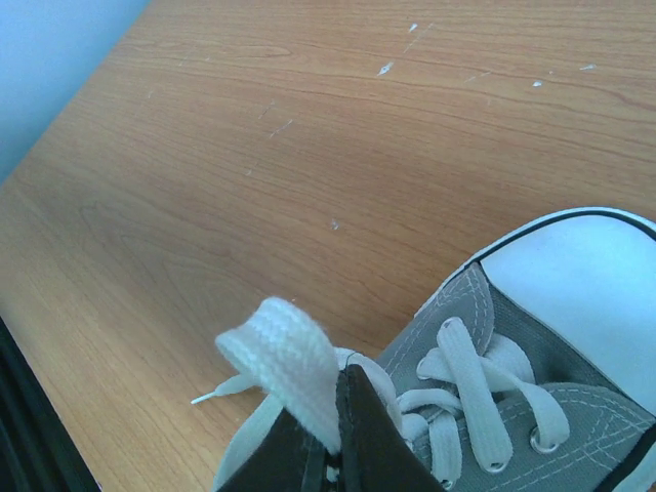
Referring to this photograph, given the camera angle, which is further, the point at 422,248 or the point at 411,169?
the point at 411,169

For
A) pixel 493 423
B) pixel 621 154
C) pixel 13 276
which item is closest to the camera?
pixel 493 423

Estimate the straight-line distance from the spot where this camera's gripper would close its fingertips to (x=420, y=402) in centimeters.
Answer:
4.4

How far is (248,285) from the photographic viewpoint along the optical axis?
24.8 cm

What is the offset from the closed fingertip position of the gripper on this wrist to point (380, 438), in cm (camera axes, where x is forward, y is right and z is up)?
(-3.6, 0.7, 0.5)

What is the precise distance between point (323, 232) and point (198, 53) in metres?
0.280

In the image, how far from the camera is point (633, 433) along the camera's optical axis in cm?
11.8

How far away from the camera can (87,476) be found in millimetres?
240

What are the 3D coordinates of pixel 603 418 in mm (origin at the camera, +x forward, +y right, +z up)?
(117, 81, -51)

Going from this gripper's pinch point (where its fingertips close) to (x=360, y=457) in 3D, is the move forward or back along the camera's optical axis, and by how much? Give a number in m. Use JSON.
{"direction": "back", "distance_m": 0.039}

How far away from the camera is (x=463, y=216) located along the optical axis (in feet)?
0.676

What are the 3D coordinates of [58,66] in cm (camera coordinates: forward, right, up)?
(52.5, -35.6, 23.7)

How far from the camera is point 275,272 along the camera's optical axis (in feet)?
0.799

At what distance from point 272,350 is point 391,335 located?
126 millimetres

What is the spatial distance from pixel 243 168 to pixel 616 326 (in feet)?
0.805

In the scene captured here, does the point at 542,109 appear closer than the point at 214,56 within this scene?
Yes

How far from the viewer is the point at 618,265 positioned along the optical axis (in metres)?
0.130

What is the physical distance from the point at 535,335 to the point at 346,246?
0.387 ft

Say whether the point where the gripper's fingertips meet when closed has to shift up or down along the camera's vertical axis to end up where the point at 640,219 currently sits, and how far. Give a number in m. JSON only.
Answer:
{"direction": "up", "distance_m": 0.043}

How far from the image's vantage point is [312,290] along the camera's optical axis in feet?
0.743

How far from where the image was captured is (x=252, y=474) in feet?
0.169

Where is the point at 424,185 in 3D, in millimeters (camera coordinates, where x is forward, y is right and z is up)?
(224, 54, 34)

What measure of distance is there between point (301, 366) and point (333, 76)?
264mm

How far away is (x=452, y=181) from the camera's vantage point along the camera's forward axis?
0.217 meters

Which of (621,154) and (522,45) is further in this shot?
(522,45)

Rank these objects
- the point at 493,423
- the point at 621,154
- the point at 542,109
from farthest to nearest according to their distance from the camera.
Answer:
1. the point at 542,109
2. the point at 621,154
3. the point at 493,423

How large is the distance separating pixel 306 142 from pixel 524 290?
0.610ft
